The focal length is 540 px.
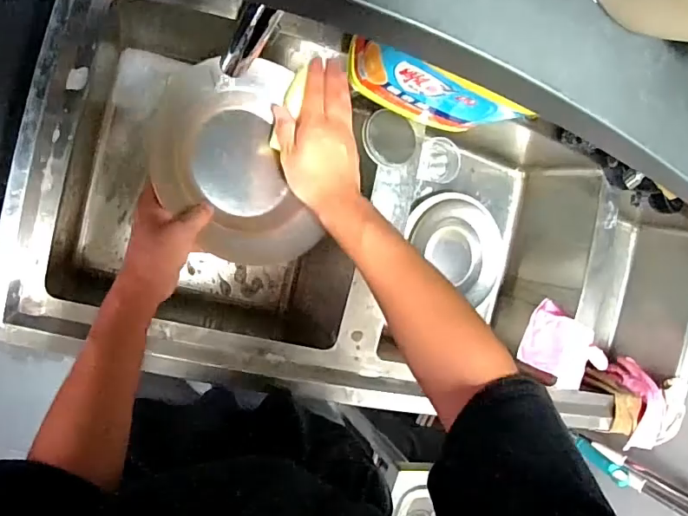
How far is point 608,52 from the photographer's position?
182 mm

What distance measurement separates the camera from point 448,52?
0.535ft

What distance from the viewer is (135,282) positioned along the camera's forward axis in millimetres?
452

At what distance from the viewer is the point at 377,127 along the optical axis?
2.354ft

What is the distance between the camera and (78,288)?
0.82 m

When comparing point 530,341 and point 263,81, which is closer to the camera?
point 263,81

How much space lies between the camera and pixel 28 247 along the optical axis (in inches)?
22.78

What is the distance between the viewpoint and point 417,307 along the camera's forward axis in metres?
0.47

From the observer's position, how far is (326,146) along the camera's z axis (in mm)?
548

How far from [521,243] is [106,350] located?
90.4 cm

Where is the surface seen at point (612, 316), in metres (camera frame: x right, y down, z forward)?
(0.742, 0.145, 1.317)

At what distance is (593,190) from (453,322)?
648 millimetres

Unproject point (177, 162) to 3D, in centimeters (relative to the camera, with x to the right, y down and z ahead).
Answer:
(-16.5, -9.8, 51.4)

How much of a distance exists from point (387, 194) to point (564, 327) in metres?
0.44

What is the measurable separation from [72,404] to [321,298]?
55.3 cm

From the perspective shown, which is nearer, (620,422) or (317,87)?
(317,87)

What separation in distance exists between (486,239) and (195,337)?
0.67m

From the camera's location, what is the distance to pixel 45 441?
1.222ft

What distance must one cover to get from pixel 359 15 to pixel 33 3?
56.7cm

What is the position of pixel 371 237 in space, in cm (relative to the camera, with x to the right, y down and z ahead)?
(2.6, -1.9, 51.3)
